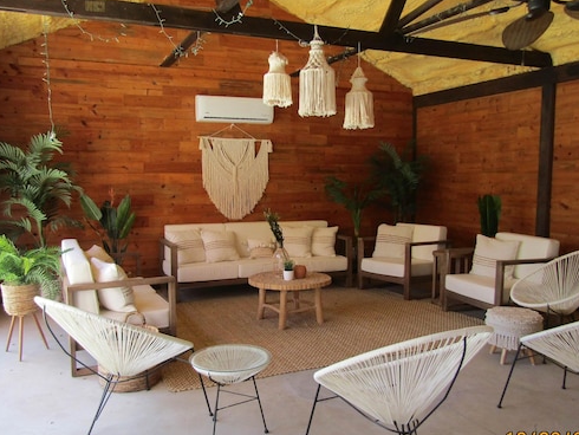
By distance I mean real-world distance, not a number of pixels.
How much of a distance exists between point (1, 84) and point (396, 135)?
499 centimetres

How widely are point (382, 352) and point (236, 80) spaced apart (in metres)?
5.18

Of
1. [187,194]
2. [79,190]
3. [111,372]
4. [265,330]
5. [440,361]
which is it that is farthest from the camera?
[187,194]

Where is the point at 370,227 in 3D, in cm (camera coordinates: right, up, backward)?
(115, -15, -742)

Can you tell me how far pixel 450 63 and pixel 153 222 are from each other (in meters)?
4.10

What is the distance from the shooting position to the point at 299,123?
694 centimetres

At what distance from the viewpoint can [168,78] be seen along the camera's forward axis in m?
6.26

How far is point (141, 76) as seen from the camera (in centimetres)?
615

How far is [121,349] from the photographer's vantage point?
257 cm

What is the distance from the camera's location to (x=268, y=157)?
6.80 meters

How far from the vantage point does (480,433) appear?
2.70 m

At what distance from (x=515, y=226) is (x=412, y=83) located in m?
2.56

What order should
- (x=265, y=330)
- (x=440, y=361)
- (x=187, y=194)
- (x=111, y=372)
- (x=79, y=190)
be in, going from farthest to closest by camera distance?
(x=187, y=194) > (x=79, y=190) > (x=265, y=330) > (x=111, y=372) > (x=440, y=361)

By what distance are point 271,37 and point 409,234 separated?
308 cm

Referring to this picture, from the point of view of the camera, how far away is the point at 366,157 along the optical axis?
24.0ft

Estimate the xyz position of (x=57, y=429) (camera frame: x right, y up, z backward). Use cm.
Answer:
(-125, -114, -275)

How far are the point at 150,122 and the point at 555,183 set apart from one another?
15.0ft

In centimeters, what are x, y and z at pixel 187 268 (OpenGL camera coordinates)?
(-110, -55, -557)

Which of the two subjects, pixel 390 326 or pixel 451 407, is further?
pixel 390 326

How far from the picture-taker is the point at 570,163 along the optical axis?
5.34 metres

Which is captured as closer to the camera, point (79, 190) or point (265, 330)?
point (265, 330)

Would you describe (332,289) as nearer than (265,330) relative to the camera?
No

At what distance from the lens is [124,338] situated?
2.54m
